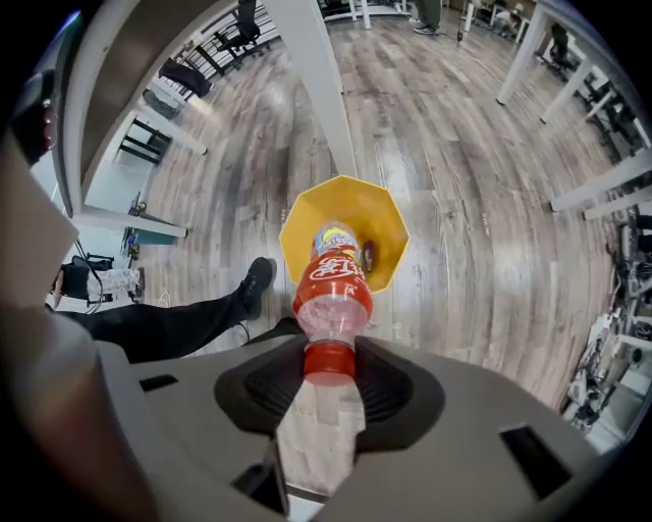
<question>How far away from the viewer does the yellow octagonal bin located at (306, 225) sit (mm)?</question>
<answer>338 millimeters</answer>
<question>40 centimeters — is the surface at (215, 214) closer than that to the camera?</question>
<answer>No</answer>
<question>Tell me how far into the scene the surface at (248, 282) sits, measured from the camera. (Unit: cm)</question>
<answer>56.2 centimeters</answer>
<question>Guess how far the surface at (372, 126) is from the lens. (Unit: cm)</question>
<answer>56.3 centimeters</answer>
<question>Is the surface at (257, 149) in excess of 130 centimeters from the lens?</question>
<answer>No</answer>
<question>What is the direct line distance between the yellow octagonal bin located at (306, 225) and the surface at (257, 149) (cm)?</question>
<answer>76.3 centimeters</answer>
